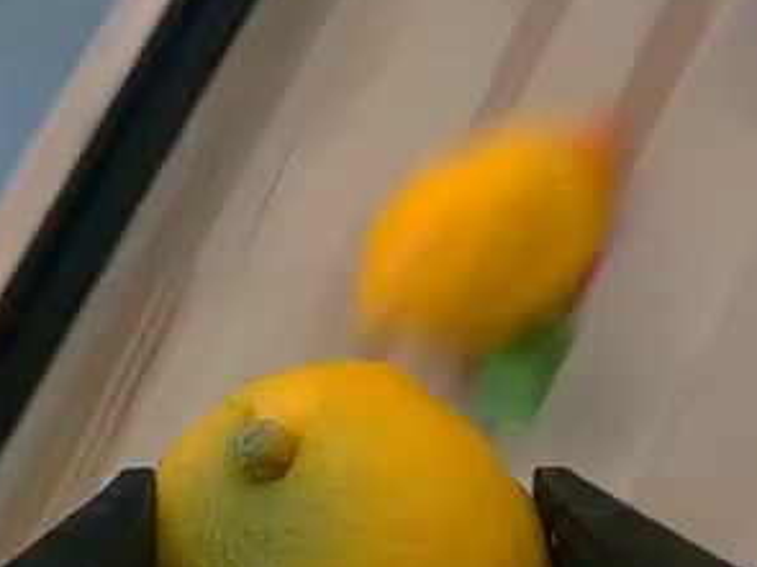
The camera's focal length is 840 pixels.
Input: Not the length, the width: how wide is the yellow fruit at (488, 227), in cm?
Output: roughly 6.7 cm
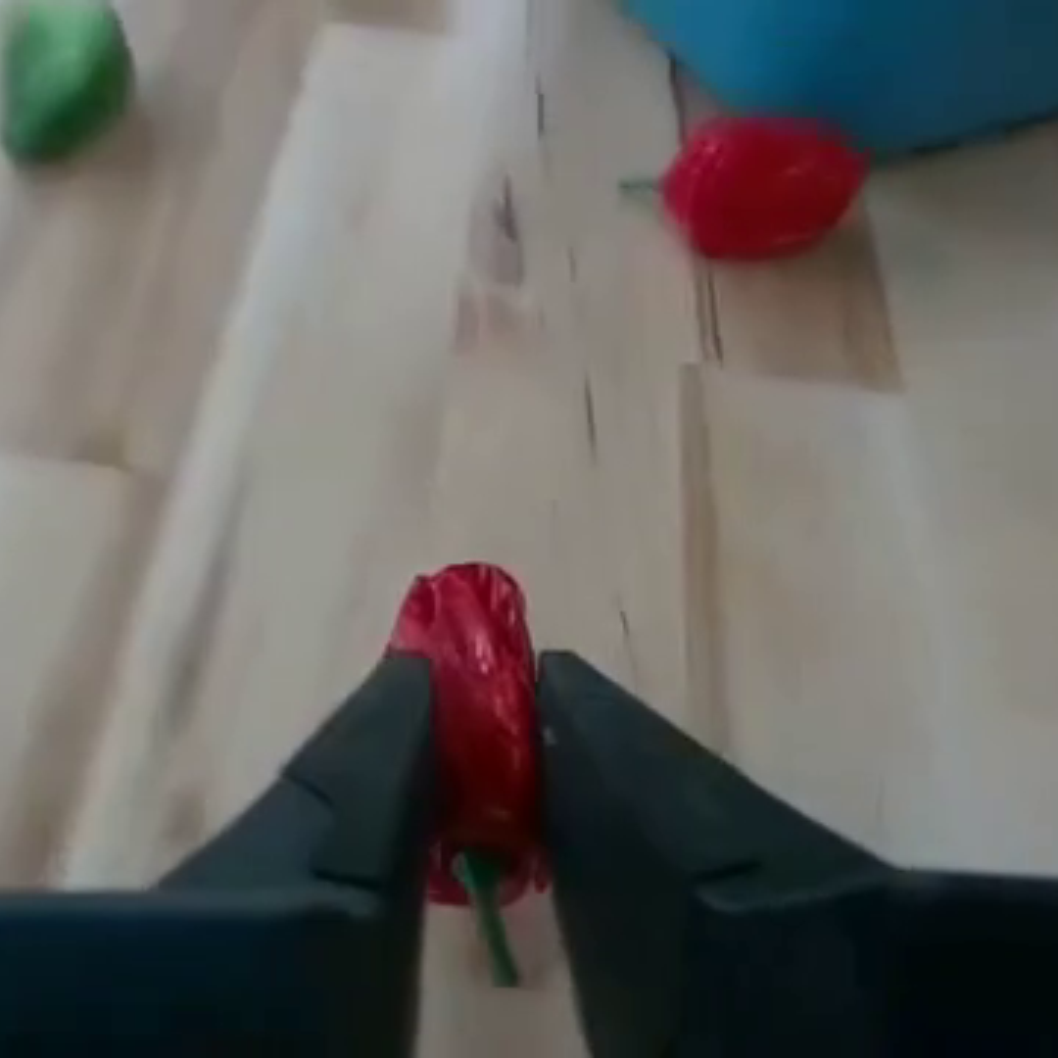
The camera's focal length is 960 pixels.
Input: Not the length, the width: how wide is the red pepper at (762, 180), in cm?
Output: roughly 2.7 cm
